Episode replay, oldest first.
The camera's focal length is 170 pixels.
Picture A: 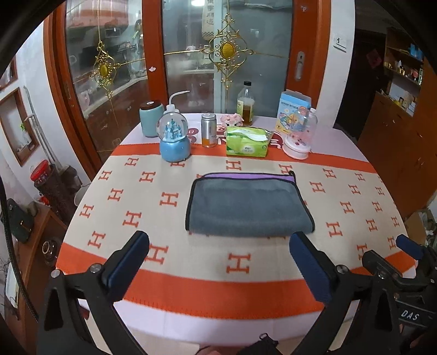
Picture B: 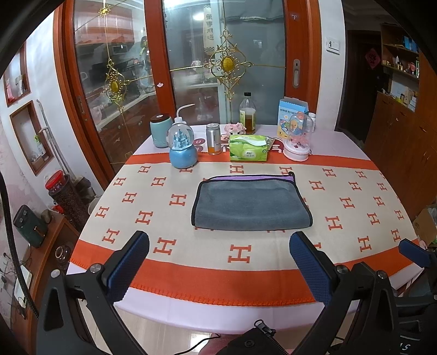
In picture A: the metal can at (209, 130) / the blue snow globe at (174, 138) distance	12.4 centimetres
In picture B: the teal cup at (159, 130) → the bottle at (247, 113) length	39.5 centimetres
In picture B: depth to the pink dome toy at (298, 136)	54.3 centimetres
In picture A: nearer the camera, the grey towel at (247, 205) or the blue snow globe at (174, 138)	the grey towel
